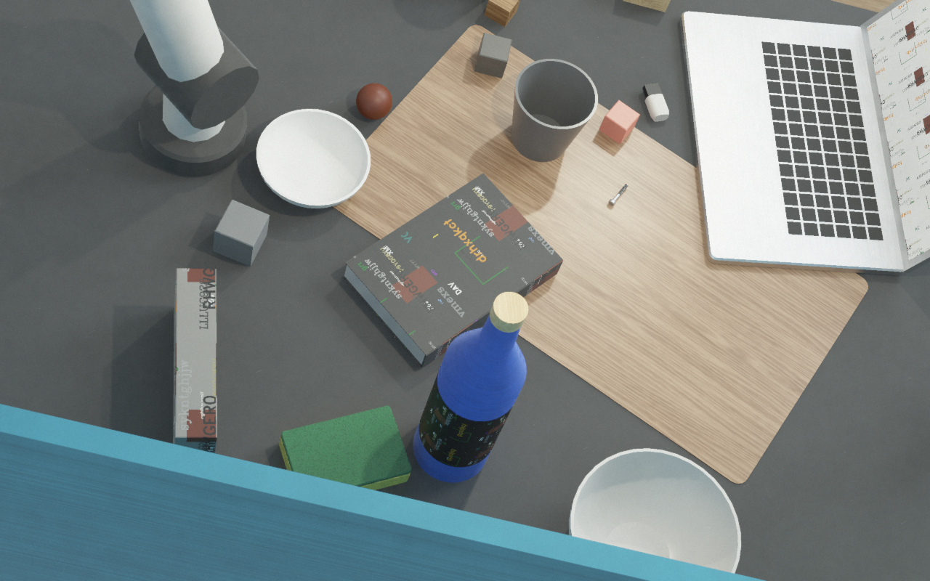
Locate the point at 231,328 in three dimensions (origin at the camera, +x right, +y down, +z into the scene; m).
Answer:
(-0.236, 0.038, 1.672)

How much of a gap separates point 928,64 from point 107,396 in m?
0.984

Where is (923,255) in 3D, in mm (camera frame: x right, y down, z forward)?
(503, -39, 1818)

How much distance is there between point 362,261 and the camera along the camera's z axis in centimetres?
169.9

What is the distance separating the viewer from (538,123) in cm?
175.4

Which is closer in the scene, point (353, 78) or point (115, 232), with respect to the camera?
point (115, 232)

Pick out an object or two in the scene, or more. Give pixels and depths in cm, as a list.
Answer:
- book [450,268]: 171.4 cm
- sponge [349,449]: 160.1 cm

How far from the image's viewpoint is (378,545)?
120.8 cm

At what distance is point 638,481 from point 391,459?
0.246 meters

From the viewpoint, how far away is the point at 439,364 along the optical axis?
1694 millimetres

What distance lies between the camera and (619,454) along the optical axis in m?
1.601

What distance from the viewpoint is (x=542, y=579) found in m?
1.211

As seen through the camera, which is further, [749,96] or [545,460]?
[749,96]

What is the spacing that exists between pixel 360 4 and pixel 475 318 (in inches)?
16.94

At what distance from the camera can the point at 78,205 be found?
170.7cm

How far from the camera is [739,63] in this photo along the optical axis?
193.6 cm

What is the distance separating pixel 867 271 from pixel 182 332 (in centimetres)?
76.4
